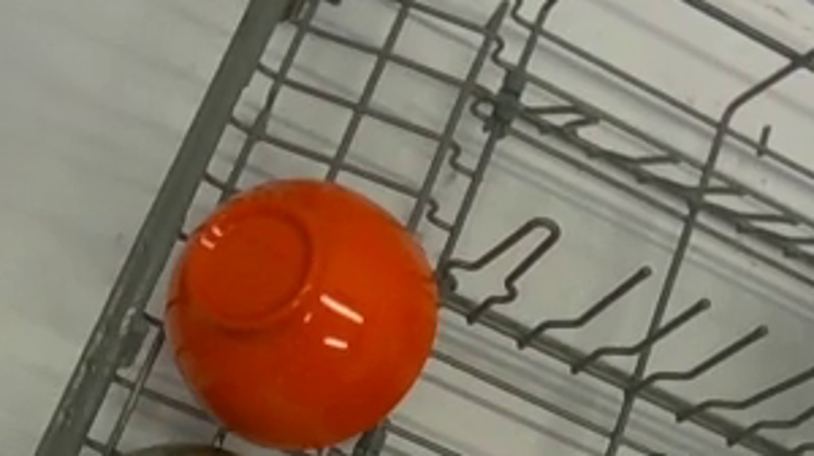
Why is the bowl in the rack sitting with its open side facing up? It's actually upside down.
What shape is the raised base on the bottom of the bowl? The raised base is round, like a ring.
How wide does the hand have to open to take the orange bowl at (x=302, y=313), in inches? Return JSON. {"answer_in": 4.0}
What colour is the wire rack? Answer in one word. Grey
